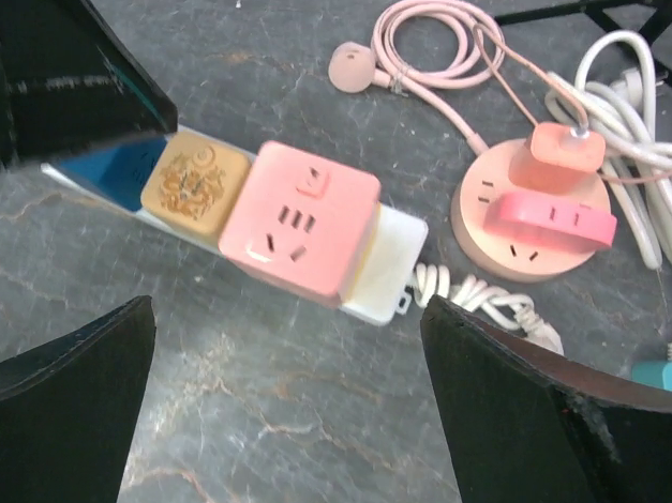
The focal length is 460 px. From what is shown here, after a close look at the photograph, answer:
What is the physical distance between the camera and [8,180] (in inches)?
14.82

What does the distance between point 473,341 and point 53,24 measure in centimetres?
15.5

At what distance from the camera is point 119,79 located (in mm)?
162

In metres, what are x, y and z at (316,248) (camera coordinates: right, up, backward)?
(-0.009, 0.001, -0.206)

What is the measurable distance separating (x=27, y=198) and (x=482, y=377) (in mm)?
406

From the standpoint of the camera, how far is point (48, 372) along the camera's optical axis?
8.1 cm

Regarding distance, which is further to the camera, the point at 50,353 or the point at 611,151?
the point at 611,151

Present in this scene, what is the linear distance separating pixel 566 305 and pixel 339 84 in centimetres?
24.1

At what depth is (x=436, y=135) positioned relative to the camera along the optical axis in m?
0.381

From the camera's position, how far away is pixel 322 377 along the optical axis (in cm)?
33.4

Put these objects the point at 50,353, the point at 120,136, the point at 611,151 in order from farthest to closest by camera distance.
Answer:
1. the point at 611,151
2. the point at 120,136
3. the point at 50,353

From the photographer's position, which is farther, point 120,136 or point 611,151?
point 611,151

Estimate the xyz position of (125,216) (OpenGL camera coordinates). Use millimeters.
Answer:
(-173, 29, -366)

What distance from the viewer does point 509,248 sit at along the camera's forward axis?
32.6cm

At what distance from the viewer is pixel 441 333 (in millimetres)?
134

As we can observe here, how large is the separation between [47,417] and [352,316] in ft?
0.896

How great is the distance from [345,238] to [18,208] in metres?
0.321

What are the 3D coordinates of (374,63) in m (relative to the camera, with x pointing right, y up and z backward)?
(0.030, 0.149, -0.372)

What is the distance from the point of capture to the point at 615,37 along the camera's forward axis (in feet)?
1.142

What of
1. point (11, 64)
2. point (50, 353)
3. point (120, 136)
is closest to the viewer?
point (50, 353)

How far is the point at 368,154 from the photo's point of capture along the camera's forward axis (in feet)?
1.238

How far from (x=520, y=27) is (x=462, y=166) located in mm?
138

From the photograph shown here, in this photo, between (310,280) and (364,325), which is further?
(364,325)
